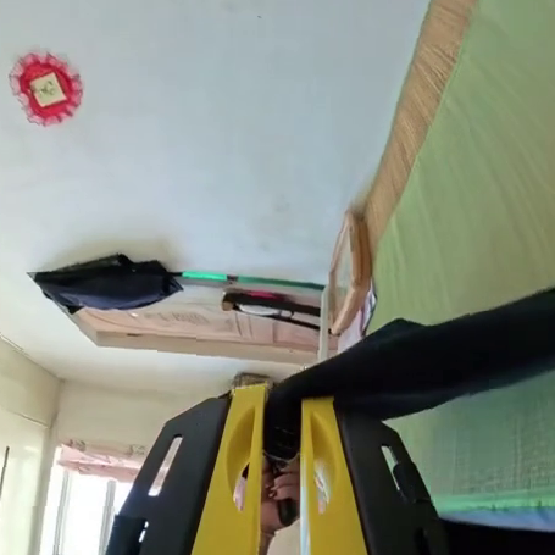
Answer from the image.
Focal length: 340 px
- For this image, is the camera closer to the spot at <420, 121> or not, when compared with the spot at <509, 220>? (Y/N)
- N.
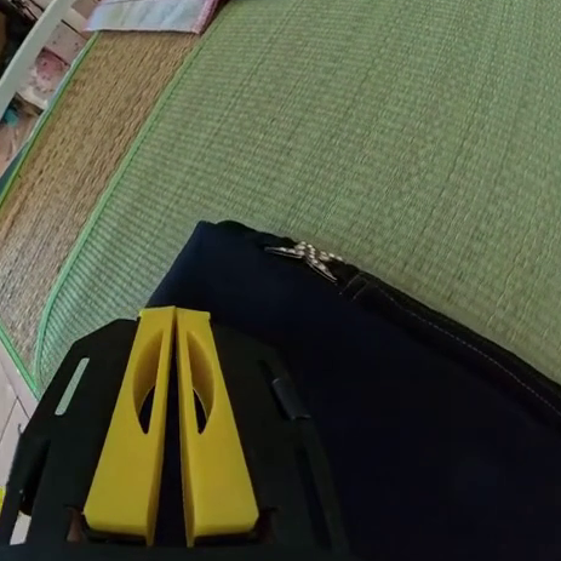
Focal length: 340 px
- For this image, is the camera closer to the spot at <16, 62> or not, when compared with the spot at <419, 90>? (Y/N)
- N.
